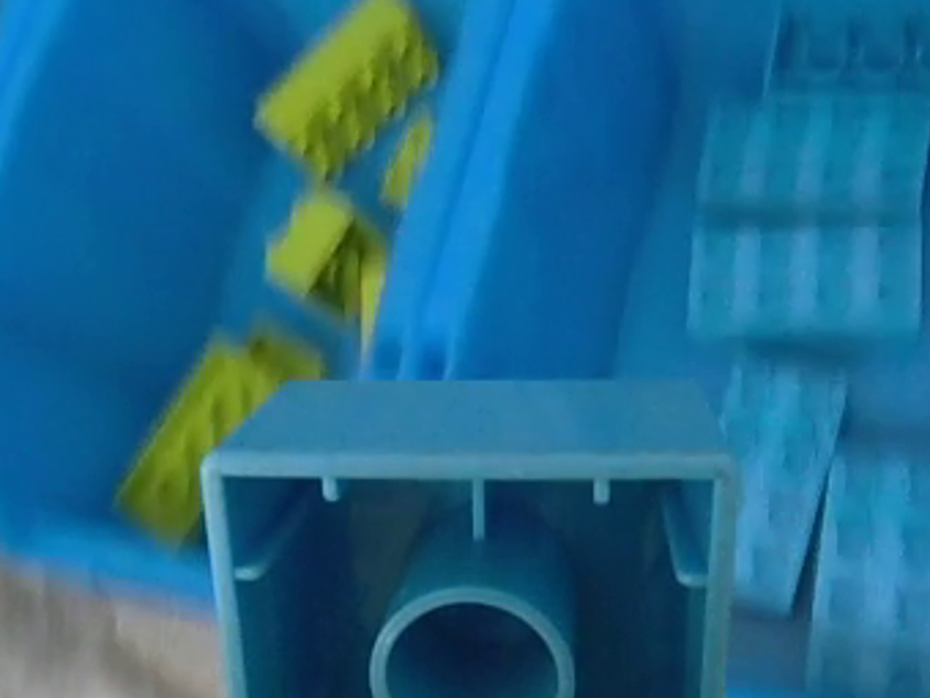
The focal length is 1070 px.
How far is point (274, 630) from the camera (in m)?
0.071
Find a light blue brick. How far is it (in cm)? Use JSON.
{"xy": [780, 411], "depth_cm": 30.0}
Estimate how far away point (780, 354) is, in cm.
31.9
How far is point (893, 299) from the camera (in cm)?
29.9
